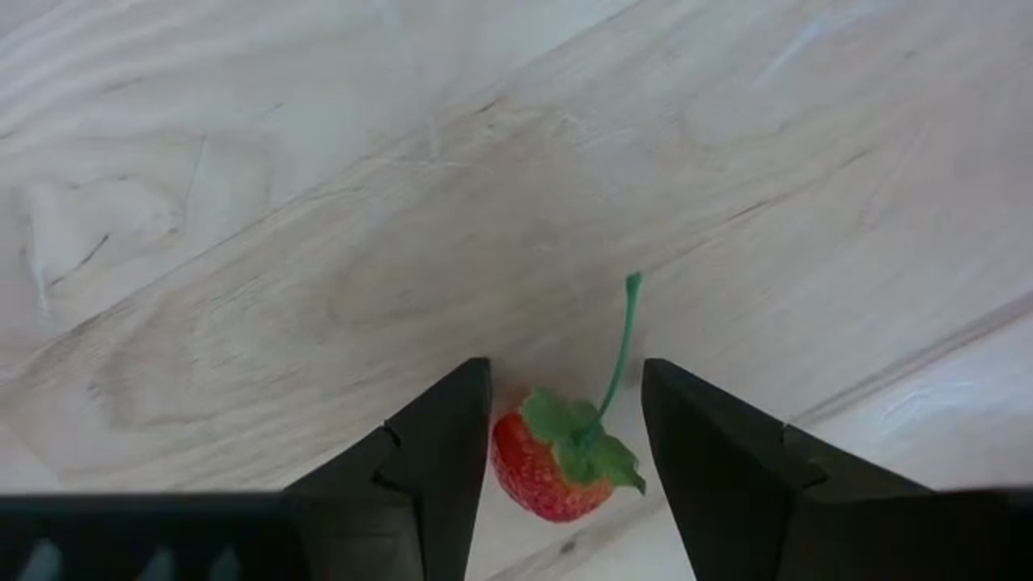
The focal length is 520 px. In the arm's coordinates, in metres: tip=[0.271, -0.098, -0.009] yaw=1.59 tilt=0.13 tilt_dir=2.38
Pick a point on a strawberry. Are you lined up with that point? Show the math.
Strawberry: pixel (547, 462)
Going straight down, the gripper lands at: (567, 381)
Gap right in the picture ~ -0.005 m
Gap up in the picture ~ -0.014 m
Picture right, in the arm's axes = (cos(yaw), sin(yaw)) = (cos(1.59), sin(1.59)) = (-0.019, 1.000)
Picture up, in the arm's axes = (-sin(yaw), cos(yaw)) = (-1.000, -0.019)
Move = gap right * picture right + gap up * picture up = -0.005 * (-0.019, 1.000) + (-0.014) * (-1.000, -0.019) = (0.014, -0.005) m
Target = tip + move = (0.271, -0.098) + (0.014, -0.005) = (0.285, -0.103) m
Length of the move = sqrt(0.014**2 + (-0.005)**2) = 0.015 m
Lined up (within 0.02 m)? 0.015 < 0.02, so yes
